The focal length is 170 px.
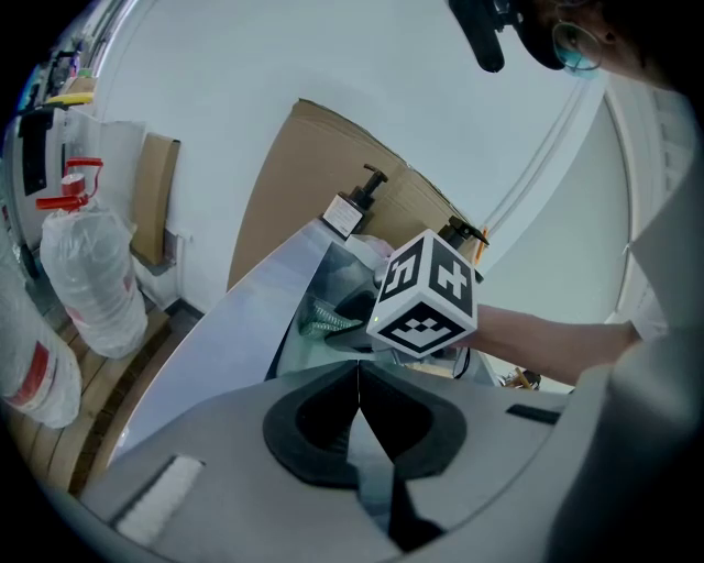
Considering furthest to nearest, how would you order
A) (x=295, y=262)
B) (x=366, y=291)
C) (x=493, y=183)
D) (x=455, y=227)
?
(x=493, y=183) > (x=455, y=227) > (x=366, y=291) > (x=295, y=262)

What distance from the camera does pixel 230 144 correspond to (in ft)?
1.002

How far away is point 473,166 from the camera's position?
0.324 meters

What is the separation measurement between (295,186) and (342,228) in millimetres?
188

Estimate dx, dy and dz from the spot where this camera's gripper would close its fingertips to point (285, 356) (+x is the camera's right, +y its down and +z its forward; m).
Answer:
(-0.091, 0.039, 0.073)

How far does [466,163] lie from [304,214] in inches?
17.24

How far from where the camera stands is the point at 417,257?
12.3 centimetres

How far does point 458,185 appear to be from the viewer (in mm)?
352

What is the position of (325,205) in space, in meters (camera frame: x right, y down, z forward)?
(-0.070, -0.182, 0.376)

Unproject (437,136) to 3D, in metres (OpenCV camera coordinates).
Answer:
(0.198, -0.343, 0.298)

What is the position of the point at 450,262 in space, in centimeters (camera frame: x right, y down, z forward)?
(8.0, -1.5, 12.6)

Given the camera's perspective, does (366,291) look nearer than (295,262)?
No

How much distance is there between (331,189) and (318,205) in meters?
0.049

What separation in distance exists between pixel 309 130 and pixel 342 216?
23.8cm

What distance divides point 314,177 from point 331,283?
0.830 feet

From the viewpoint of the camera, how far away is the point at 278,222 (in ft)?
1.324

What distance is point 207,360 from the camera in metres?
0.064

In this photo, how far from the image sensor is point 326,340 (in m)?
0.235

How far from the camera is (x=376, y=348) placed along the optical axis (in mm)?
167

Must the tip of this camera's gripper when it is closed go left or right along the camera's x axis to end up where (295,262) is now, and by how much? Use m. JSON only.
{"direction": "left", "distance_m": 0.071}

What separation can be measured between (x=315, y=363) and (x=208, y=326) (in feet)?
0.608

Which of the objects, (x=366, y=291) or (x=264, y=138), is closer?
(x=366, y=291)

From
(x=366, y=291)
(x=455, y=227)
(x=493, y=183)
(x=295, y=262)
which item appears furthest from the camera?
(x=493, y=183)

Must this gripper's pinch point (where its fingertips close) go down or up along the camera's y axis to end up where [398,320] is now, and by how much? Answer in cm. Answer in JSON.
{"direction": "up", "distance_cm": 2.4}

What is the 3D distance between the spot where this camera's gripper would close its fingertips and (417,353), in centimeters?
6.4

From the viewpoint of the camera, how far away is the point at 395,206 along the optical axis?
1.215ft

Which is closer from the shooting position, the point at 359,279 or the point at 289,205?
the point at 359,279
